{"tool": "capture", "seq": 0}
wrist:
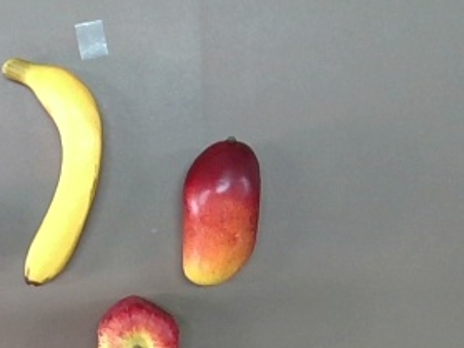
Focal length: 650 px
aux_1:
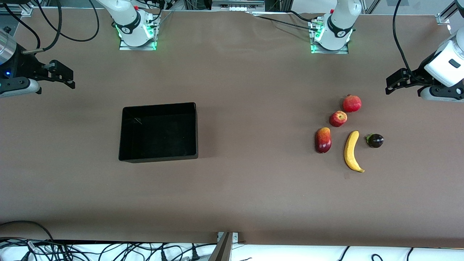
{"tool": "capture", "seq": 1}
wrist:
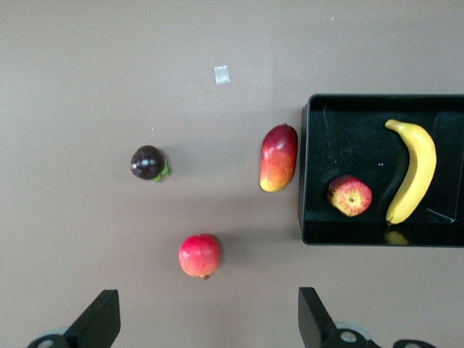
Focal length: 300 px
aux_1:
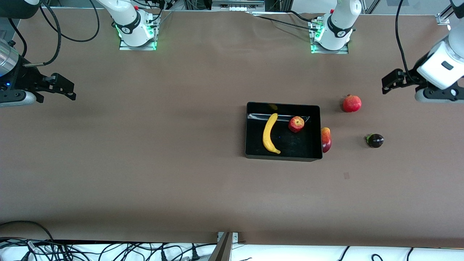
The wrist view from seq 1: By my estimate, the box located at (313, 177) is 57.9 centimeters from the camera.
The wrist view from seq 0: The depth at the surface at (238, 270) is 58.0 centimeters.
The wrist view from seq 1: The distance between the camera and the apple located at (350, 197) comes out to 51.8 centimeters.
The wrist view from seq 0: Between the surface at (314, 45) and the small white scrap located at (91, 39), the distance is 19.0 centimeters.
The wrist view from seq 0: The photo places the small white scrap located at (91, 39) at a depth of 55.3 centimeters.
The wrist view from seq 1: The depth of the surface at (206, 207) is 59.6 centimeters.
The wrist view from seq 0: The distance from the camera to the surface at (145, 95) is 56.2 centimeters.
